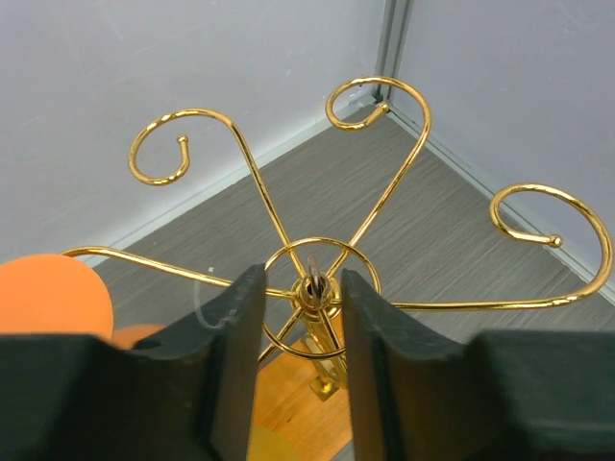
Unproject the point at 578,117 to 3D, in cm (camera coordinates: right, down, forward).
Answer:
(32.9, -14.0, 45.2)

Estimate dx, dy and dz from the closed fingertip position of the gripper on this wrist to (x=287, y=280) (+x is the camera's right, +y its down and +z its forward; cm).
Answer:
(-2.5, 4.9, 36.2)

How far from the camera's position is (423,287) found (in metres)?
0.501

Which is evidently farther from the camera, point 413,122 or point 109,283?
point 413,122

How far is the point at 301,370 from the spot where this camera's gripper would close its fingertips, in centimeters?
31.9

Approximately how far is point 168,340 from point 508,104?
1.889 feet

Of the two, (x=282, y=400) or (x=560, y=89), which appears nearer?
(x=282, y=400)

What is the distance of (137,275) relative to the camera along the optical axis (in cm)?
52.0

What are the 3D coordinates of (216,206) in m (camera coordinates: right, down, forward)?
(-0.139, -0.040, 0.572)

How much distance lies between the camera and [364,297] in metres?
0.109

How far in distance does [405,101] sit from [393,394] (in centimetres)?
69.1

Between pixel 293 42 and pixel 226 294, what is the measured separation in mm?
485

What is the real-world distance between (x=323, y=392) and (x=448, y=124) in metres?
0.472

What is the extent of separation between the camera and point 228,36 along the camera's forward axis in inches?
17.32

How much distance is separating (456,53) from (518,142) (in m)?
0.157

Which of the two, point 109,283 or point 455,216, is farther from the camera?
point 455,216

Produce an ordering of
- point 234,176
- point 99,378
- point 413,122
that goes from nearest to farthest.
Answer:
1. point 99,378
2. point 234,176
3. point 413,122

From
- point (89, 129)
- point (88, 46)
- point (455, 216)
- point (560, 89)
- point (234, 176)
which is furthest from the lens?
point (234, 176)

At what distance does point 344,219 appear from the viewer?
0.555 m

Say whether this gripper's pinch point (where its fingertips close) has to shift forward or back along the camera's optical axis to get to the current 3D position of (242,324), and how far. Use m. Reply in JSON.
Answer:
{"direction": "back", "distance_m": 0.054}

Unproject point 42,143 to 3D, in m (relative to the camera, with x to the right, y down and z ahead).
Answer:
(-0.281, -0.094, 0.394)

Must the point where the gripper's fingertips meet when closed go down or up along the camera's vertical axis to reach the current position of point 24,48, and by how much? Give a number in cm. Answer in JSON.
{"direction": "up", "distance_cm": 17.9}

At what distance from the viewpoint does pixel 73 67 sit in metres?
0.361

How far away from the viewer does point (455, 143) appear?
0.634m

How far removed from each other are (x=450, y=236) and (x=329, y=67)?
0.319 metres

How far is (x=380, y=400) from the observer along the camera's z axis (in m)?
0.070

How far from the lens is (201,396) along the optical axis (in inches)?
2.37
